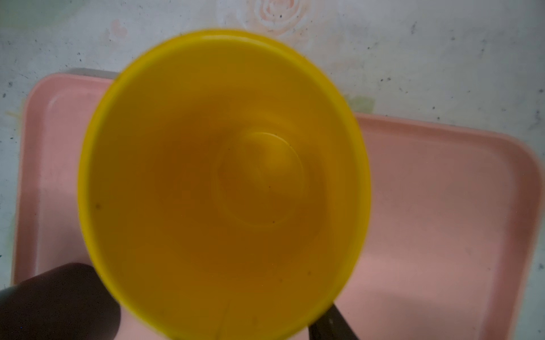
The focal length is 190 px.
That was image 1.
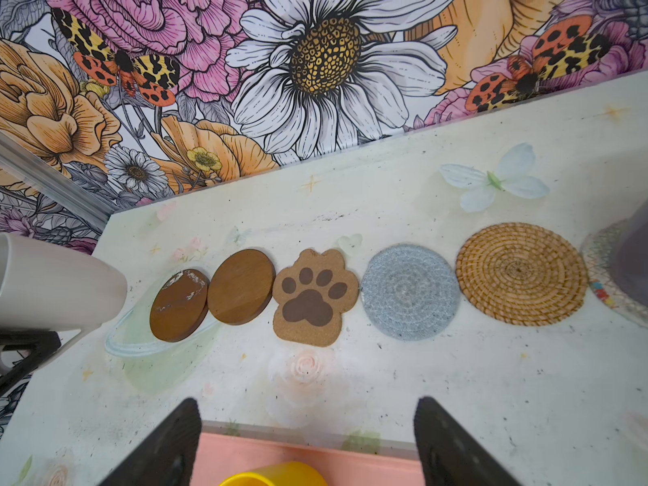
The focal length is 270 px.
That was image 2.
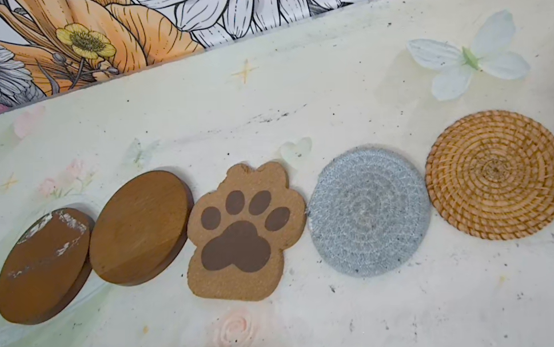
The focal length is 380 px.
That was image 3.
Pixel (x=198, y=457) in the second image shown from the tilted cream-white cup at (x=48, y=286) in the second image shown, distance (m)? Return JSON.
{"result_m": 0.228}

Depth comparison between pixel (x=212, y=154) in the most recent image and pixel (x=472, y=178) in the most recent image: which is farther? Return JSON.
{"result": "pixel (x=212, y=154) in the most recent image"}

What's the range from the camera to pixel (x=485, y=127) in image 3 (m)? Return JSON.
{"result_m": 0.297}

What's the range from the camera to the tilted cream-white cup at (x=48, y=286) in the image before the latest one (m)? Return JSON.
{"result_m": 0.218}

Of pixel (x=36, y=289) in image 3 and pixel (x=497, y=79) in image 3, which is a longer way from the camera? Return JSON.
{"result": "pixel (x=36, y=289) in image 3"}

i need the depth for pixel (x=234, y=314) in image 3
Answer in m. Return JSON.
{"result_m": 0.335}

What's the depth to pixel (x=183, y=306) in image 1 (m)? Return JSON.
{"result_m": 0.060}

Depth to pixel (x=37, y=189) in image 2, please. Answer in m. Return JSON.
{"result_m": 0.552}

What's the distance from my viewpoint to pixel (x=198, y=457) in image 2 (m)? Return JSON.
{"result_m": 0.290}

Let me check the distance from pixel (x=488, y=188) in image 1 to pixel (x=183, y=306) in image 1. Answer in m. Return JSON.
{"result_m": 0.196}

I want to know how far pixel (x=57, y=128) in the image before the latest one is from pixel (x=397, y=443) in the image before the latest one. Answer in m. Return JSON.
{"result_m": 0.714}

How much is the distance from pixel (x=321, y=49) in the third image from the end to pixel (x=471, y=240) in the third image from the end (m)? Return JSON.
{"result_m": 0.167}

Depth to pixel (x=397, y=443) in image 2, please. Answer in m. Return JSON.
{"result_m": 0.248}

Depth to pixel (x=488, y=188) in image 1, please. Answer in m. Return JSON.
{"result_m": 0.132}

